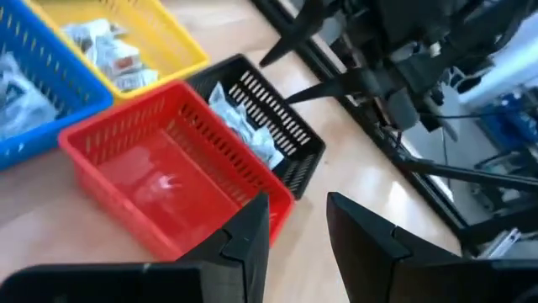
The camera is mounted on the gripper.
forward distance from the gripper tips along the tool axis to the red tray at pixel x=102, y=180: 0.045 meters
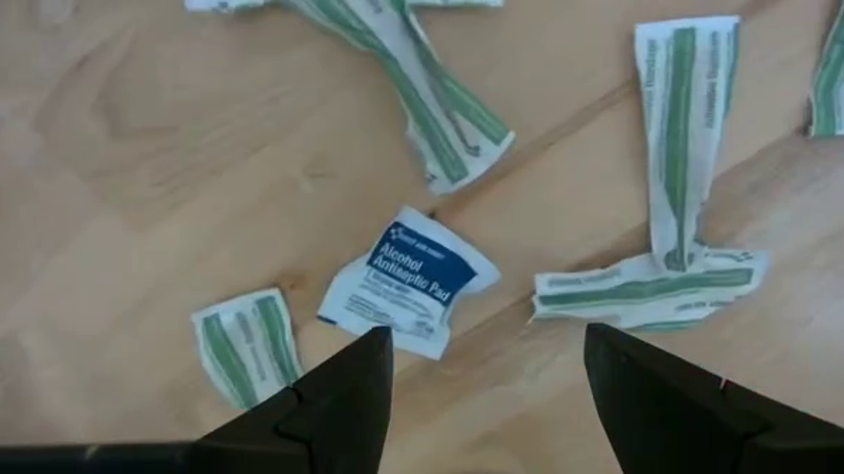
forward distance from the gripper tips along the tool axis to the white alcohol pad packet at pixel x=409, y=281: 0.053 meters
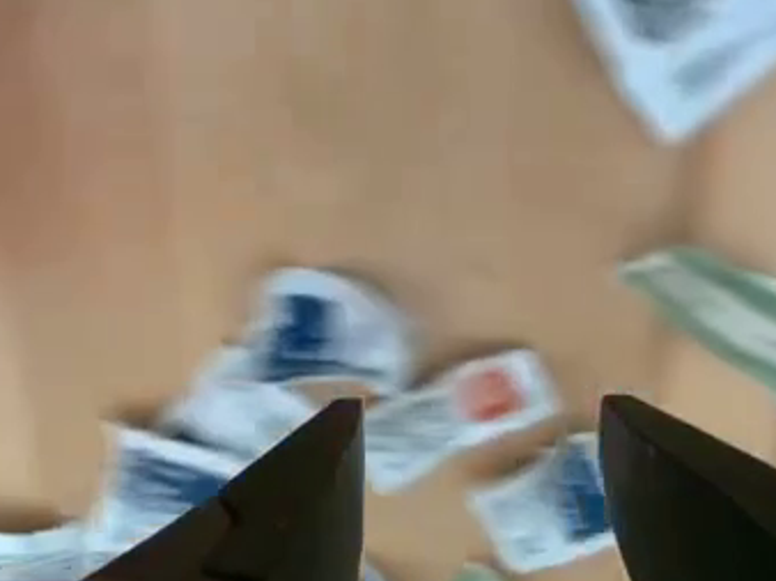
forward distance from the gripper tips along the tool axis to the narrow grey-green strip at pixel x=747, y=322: 0.108 meters
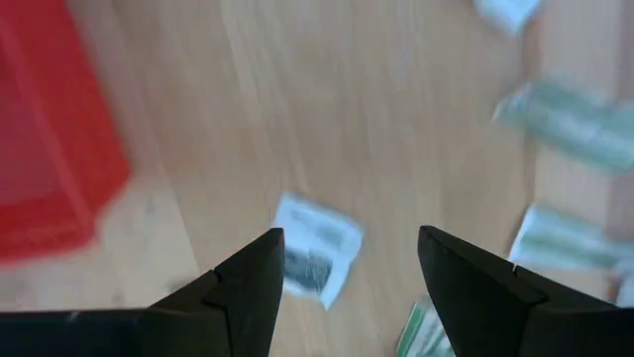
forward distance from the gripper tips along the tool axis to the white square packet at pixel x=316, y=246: 0.058 meters
